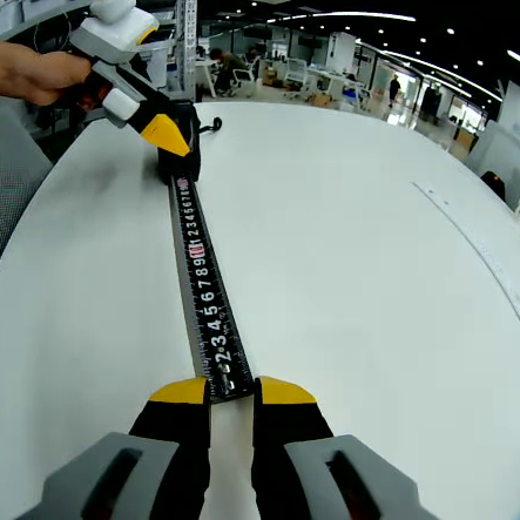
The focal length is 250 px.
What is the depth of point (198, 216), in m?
0.204
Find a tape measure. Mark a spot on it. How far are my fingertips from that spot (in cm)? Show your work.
Where the fingertips would meet: pixel (240, 369), depth: about 12.5 cm
Tape measure: pixel (213, 331), depth: about 13.1 cm
Forward = object depth - fingertip depth = 13.1 - 12.5 = 0.6 cm
Right of the fingertips: about -1.5 cm
Down from the fingertips: about -2.1 cm
Distance = sqrt(forward^2 + right^2 + down^2) = sqrt(0.6^2 + (-1.5)^2 + (-2.1)^2) = 2.6 cm
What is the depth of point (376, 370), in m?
0.130
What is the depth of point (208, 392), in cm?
8.8
